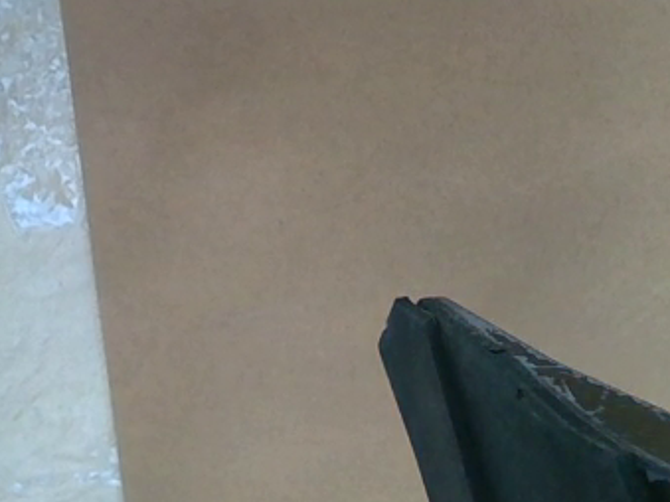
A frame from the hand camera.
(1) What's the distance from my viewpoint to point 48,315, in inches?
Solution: Approx. 11.4 inches.
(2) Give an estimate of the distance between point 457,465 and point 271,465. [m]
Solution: Approx. 0.181 metres.
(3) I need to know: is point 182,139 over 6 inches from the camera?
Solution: Yes.
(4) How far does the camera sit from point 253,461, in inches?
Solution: Approx. 12.0 inches.
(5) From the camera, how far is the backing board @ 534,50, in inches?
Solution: Approx. 10.6 inches.
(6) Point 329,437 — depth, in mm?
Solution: Approx. 303 millimetres.
